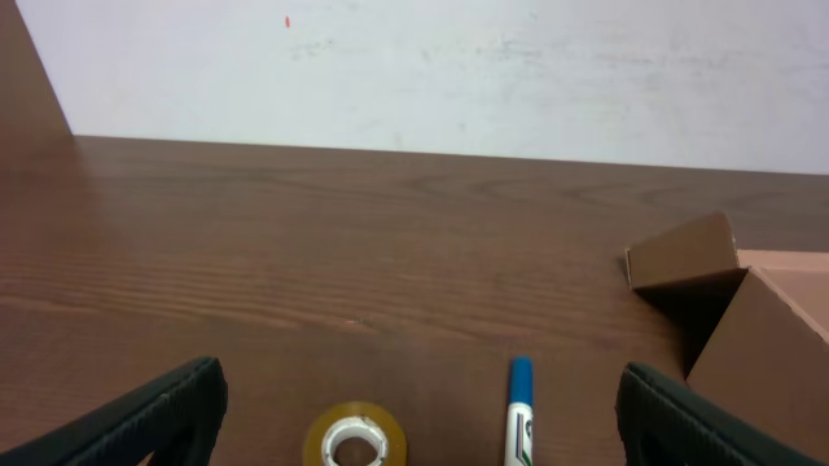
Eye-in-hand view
end effector tip to the tape roll distance (mm)	163
end effector tip to the blue marker distance (mm)	181
